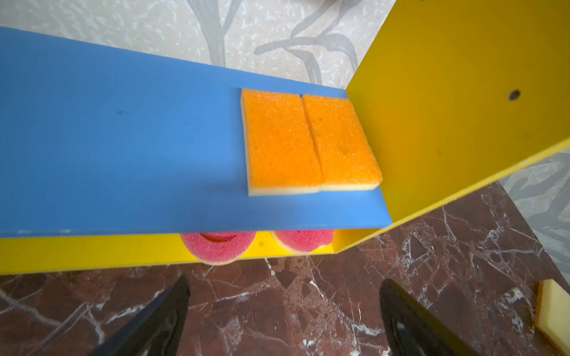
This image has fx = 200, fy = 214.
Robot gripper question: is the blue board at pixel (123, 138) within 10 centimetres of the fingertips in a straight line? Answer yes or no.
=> No
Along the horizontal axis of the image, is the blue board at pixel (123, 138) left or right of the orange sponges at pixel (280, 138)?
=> Left
